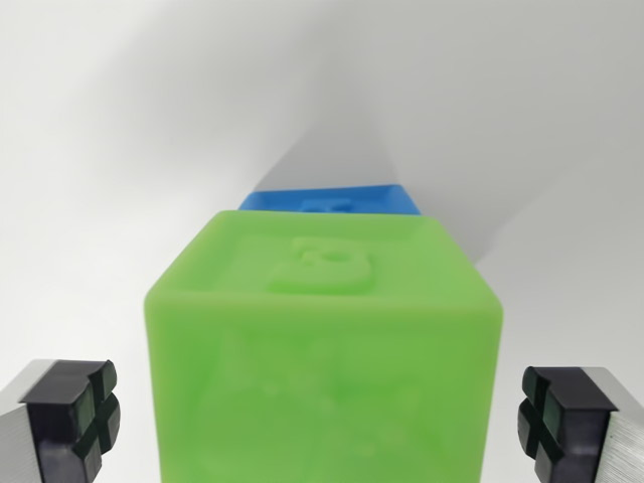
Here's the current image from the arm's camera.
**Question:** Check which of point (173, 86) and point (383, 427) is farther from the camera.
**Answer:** point (173, 86)

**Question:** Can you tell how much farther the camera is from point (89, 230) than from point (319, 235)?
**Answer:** 7.0 cm

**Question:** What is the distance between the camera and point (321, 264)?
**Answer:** 9.4 cm

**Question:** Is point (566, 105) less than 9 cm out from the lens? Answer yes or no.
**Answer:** no

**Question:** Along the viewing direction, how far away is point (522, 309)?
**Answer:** 19.0 cm

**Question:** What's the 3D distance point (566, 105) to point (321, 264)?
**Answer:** 11.9 cm

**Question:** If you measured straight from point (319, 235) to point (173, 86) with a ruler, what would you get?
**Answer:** 8.9 cm

